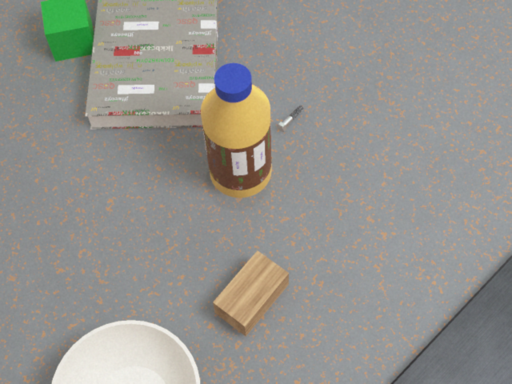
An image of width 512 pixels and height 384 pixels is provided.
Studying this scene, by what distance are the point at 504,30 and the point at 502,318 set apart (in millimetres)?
323

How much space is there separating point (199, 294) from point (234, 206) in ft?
0.30

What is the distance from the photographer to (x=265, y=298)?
0.70 metres

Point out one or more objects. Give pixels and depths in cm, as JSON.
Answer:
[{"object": "bolt", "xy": [290, 118], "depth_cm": 80.9}, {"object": "block", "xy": [68, 28], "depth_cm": 82.4}]

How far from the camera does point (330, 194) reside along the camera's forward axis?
777 millimetres

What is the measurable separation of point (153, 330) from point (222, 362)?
0.222 feet

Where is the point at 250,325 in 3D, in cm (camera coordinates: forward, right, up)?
(70.2, -0.5, -11.3)

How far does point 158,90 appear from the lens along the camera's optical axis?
0.81 meters

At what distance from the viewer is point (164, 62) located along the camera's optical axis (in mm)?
825

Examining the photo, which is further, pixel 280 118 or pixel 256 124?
pixel 280 118

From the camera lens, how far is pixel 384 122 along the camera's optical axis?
0.81m

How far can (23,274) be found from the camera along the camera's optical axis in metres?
0.75

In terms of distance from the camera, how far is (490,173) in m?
0.78

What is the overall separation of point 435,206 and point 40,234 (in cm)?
36.7

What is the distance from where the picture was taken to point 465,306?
0.71 meters

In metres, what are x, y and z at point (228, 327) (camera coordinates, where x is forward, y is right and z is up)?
(0.718, -0.024, -0.118)

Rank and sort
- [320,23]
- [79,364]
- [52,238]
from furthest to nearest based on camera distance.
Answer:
[320,23], [52,238], [79,364]

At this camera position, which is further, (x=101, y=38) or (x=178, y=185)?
(x=101, y=38)
